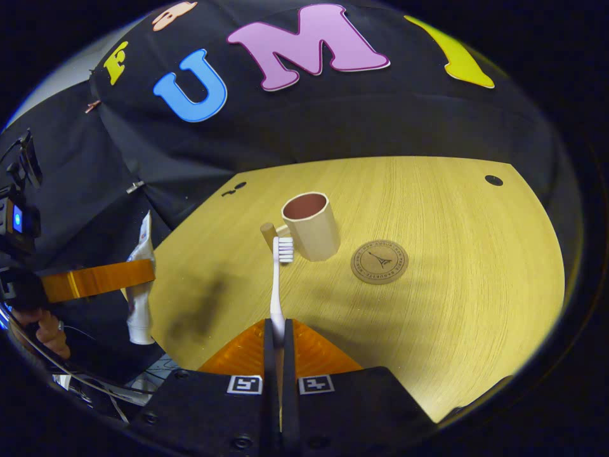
1. How far is the surface at x=184, y=265 from me, looking through this camera, in centimetres? Round it. Answer in JSON.
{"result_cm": 45}
2. I'd like the distance from the camera to the surface at x=251, y=304. Give it in centimetres. Round it. Answer in JSON.
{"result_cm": 30}
3. The surface at x=396, y=202 — depth, in centimetres? Round it. Answer in JSON.
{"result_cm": 39}
